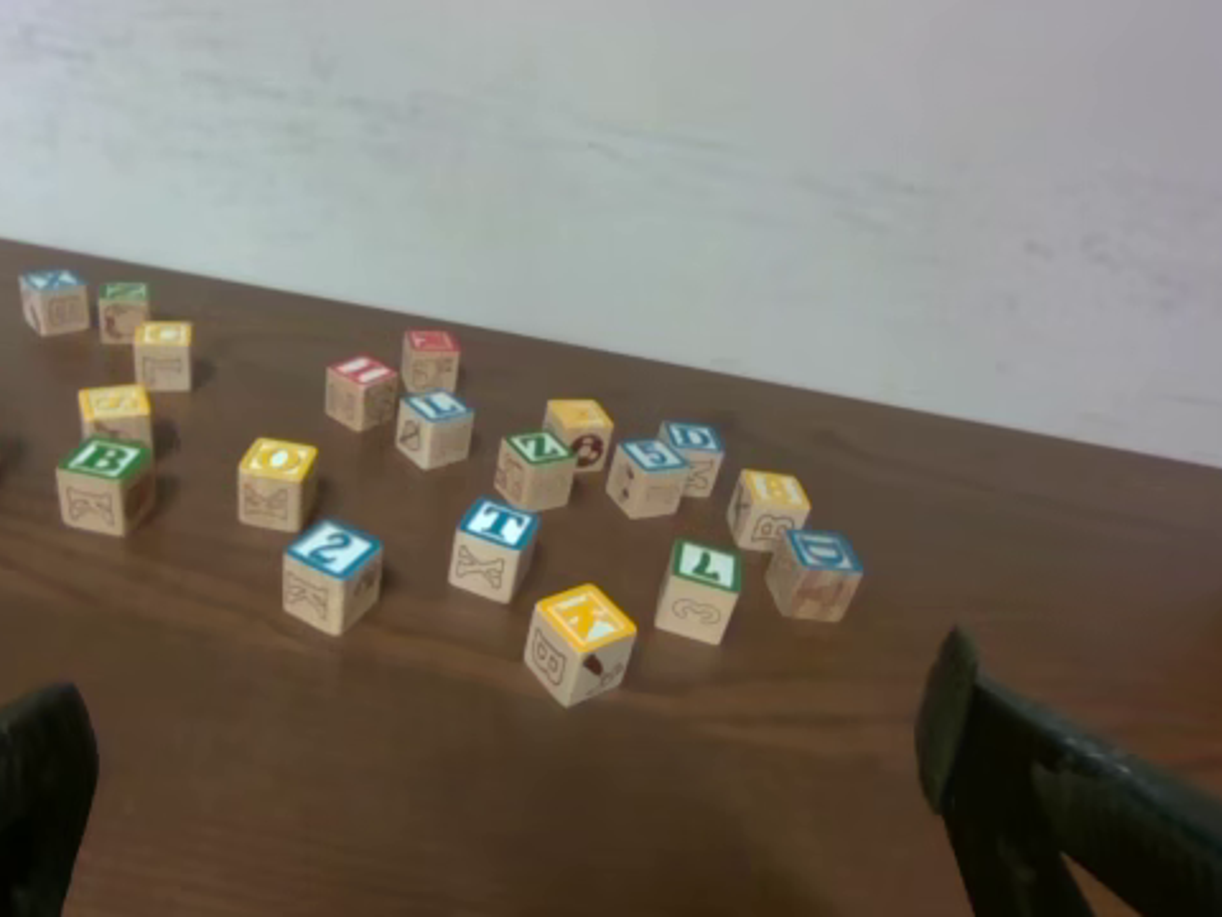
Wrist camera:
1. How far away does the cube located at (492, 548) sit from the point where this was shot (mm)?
350 mm
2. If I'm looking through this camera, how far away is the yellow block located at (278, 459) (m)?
0.377 m
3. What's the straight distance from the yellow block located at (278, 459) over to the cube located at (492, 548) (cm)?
10.8 cm
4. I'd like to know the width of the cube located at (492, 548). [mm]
33 mm
